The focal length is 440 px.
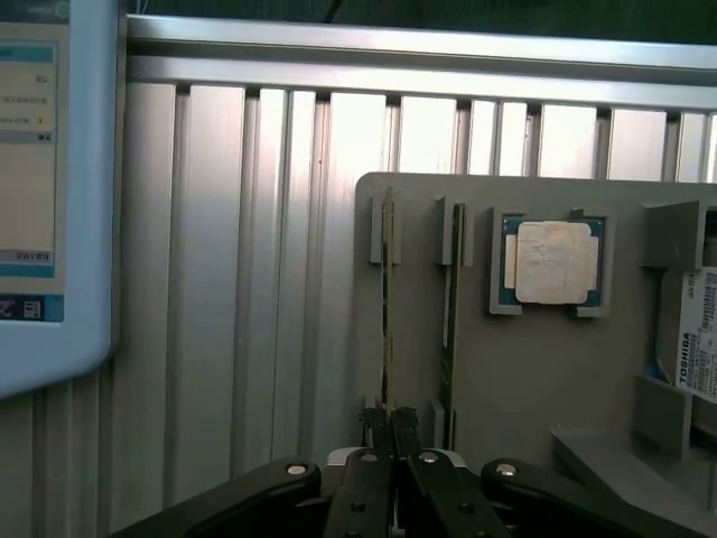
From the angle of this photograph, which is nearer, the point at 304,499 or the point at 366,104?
the point at 304,499

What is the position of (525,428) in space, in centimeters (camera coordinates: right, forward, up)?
(9.6, 24.9, -8.7)

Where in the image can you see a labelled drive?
(700, 336)

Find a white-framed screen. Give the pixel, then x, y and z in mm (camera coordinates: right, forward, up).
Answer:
(45,168), at (-156, 219, 53)

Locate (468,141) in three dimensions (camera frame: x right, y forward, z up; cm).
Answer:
(6.3, 25.0, 7.5)

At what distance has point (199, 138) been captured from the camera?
0.25 metres

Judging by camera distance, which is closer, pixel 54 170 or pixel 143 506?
pixel 54 170

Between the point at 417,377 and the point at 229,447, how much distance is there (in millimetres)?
117

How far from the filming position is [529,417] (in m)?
0.25

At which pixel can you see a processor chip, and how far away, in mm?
(551,261), 231 mm

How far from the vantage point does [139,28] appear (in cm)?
24.5

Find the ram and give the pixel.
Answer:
[388, 303]

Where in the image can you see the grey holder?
[538,381]

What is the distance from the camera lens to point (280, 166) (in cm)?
25.0

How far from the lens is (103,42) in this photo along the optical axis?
215mm

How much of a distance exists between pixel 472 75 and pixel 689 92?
0.12 metres

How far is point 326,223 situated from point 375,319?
0.06 metres

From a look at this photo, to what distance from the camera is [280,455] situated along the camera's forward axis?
0.26 meters

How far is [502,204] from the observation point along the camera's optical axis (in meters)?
0.24

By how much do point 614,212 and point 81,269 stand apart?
0.28 meters

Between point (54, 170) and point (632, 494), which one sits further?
point (54, 170)

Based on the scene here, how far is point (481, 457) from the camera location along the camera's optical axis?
0.25 m
